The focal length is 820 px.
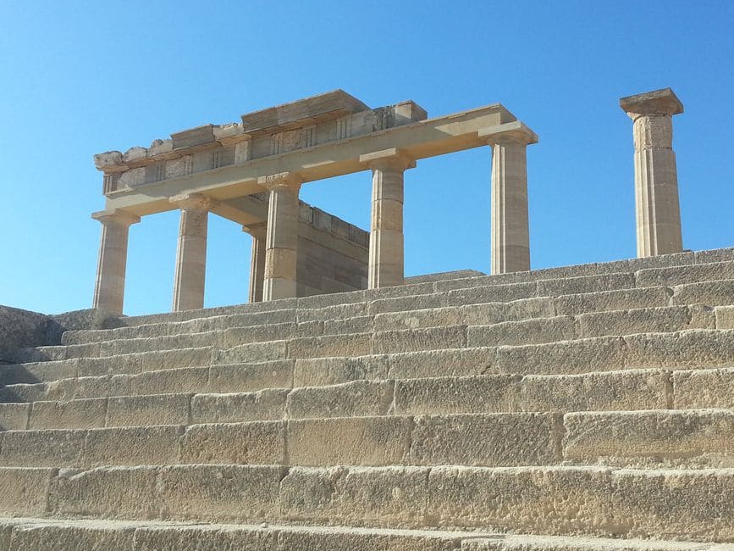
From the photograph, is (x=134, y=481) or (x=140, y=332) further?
(x=140, y=332)

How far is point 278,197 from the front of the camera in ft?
70.8

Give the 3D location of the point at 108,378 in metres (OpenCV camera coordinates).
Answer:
(-2.83, 1.13, 8.87)

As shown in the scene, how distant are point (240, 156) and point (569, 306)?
52.1 feet

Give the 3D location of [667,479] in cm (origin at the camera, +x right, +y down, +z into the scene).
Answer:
(163, 110, 444)

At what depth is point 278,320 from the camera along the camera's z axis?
10551 millimetres

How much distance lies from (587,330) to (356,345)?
239 centimetres

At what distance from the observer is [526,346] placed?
22.0ft

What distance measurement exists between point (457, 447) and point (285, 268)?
50.9 feet

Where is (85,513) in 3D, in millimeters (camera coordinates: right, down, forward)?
(-2303, 1946, 6615)

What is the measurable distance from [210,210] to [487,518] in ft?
66.4

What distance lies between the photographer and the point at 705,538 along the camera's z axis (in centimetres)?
425

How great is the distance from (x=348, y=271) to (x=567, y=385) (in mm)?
23489

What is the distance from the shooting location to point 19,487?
23.2ft

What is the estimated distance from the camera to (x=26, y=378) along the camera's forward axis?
10.2 metres

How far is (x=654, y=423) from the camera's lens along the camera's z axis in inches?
197

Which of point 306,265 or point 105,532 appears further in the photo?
point 306,265

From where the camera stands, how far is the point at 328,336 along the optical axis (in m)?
8.62

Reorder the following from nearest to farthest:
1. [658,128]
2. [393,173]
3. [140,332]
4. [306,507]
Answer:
[306,507] → [140,332] → [658,128] → [393,173]

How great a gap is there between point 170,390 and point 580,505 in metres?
5.07

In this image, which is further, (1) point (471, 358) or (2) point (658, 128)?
(2) point (658, 128)

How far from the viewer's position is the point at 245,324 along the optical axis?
10.6 meters

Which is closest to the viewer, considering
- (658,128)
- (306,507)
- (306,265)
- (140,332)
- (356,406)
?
(306,507)
